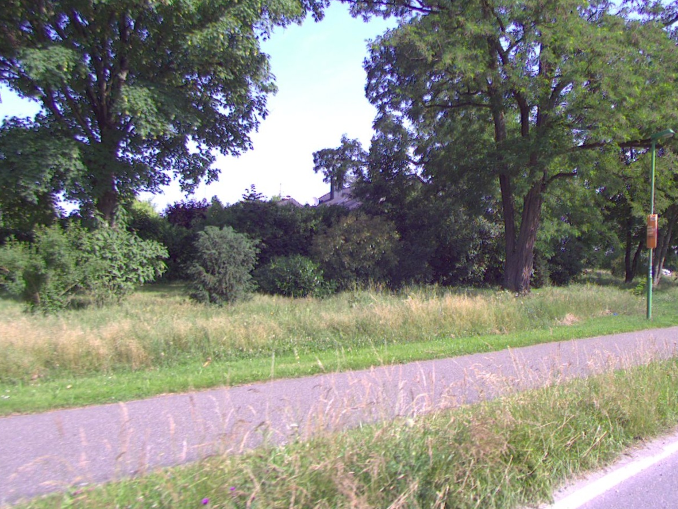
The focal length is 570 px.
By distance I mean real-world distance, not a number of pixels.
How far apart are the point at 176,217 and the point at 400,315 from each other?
2008 cm

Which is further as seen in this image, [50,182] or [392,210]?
[392,210]

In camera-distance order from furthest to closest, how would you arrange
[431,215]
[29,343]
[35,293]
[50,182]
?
[431,215] > [50,182] > [35,293] > [29,343]

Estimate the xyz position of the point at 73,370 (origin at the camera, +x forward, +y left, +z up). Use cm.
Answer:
(715, 326, -137)

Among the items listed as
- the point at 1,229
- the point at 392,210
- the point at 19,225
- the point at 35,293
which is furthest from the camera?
the point at 392,210

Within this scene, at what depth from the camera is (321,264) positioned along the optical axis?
2047 cm

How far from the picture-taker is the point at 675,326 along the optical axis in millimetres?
13531

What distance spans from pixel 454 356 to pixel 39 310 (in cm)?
875

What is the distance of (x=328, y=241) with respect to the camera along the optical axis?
19972 millimetres

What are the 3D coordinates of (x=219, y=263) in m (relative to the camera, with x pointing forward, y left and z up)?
(14.95, 3.08, -0.24)

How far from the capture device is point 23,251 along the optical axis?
38.7 ft

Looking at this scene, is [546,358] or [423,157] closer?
[546,358]

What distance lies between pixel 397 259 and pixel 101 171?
11.2 m

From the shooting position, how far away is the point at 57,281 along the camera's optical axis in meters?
12.6

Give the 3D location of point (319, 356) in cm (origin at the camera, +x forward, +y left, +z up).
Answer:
(858, 29, -148)

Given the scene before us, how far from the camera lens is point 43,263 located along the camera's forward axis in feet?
38.3

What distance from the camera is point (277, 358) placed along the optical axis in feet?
27.4

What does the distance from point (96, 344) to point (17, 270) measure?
580 cm

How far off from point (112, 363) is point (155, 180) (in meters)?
14.0

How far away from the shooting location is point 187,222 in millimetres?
29029

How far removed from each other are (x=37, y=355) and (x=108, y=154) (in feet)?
36.4

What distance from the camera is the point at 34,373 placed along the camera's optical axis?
6.91 meters

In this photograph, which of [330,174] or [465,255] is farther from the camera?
[330,174]
